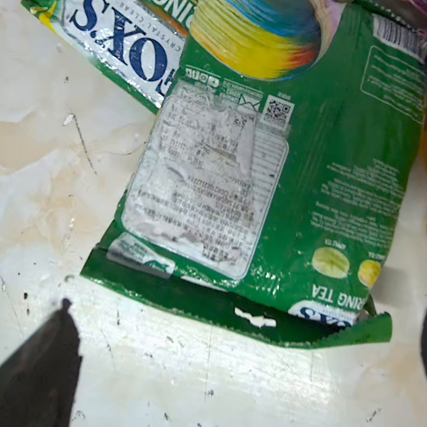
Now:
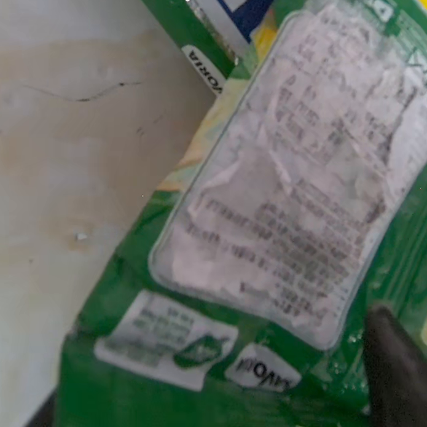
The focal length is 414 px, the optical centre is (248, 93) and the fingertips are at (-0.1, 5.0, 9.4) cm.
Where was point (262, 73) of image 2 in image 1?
[153, 134]
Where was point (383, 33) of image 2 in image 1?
[215, 93]
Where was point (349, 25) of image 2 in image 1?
[192, 96]
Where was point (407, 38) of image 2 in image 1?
[233, 91]
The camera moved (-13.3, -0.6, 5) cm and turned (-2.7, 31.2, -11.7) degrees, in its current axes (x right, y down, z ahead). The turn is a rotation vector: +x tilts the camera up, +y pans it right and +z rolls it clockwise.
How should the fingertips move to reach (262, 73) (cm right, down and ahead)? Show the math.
In image 1: (153, 134)
Lens distortion: small
Without the rotation = (153, 134) rotated by (2.7, -31.2, 11.7) degrees = (-159, 69)
Shift in x = -159 - 262 = -421 px
Pixels from centre = -159 - 248 = -407 px
Depth = (focal length · move right - pixels from centre · move ahead) / shift = (414 · (-13.3) - (-407) · 5) / (-421) = (-5506.2 - (-2035)) / (-421) = -3471.2 / (-421) = 8.2 cm
Right of the camera = (x - centre x) · depth / focal length = (262 - 248) · 8.2 / 414 = 0.3 cm
Down from the camera = (y - centre y) · depth / focal length = (73 - 93) · 8.2 / 414 = -0.4 cm
From the fingertips = (right, down, depth) - fingertips = (0.3, -0.4, 8.2) - (-0.1, 5.0, 9.4) = (0.4, -5.4, -1.2) cm
If I closed now, would that point be between the fingertips? no
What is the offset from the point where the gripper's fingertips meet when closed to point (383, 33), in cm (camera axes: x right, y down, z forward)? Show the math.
In image 1: (215, 93)
Lens distortion: small
Without the rotation = (215, 93) rotated by (2.7, -31.2, 11.7) degrees = (-45, 36)
Shift in x = -45 - 383 = -428 px
Pixels from centre = -45 - 248 = -293 px
Depth = (focal length · move right - pixels from centre · move ahead) / shift = (414 · (-13.3) - (-293) · 5) / (-428) = (-5506.2 - (-1465)) / (-428) = -4041.2 / (-428) = 9.4 cm
Right of the camera = (x - centre x) · depth / focal length = (383 - 248) · 9.4 / 414 = 3.1 cm
Down from the camera = (y - centre y) · depth / focal length = (33 - 93) · 9.4 / 414 = -1.4 cm
From the fingertips = (right, down, depth) - fingertips = (3.1, -1.4, 9.4) - (-0.1, 5.0, 9.4) = (3.2, -6.4, 0.0) cm
If I closed now, would that point be between the fingertips? no
